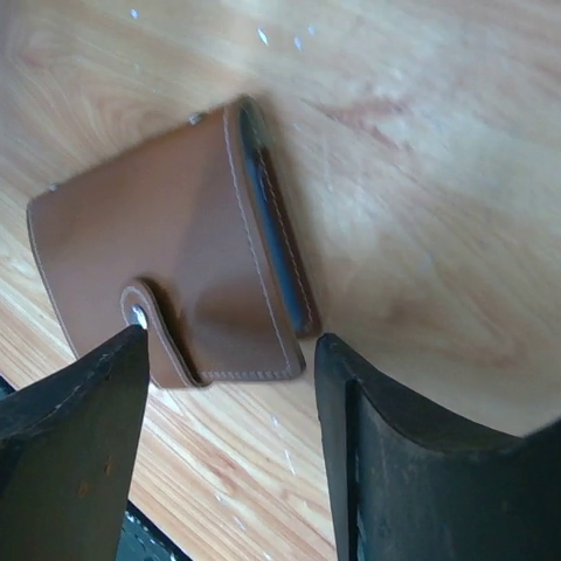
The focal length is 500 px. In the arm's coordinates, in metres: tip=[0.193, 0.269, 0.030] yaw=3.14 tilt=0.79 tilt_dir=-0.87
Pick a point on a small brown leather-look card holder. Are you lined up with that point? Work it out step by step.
Small brown leather-look card holder: at (164, 248)
Where the gripper would land if it went straight down: (230, 338)
Gap right in the image: about -0.022 m
Gap up in the image: about 0.025 m
Image right, in the arm's axes = (cos(yaw), sin(yaw)) = (cos(3.14), sin(3.14)) = (-1.000, 0.002)
Image up, in the arm's axes = (-sin(yaw), cos(yaw)) = (-0.002, -1.000)
Move = gap right * image right + gap up * image up = -0.022 * (-1.000, 0.002) + 0.025 * (-0.002, -1.000) = (0.022, -0.025) m
Goal = tip + move = (0.193, 0.269) + (0.022, -0.025) = (0.215, 0.244) m
Distance to move = sqrt(0.022^2 + (-0.025)^2) = 0.033 m
Lined up (within 0.02 m)? 0.033 >= 0.02, so no
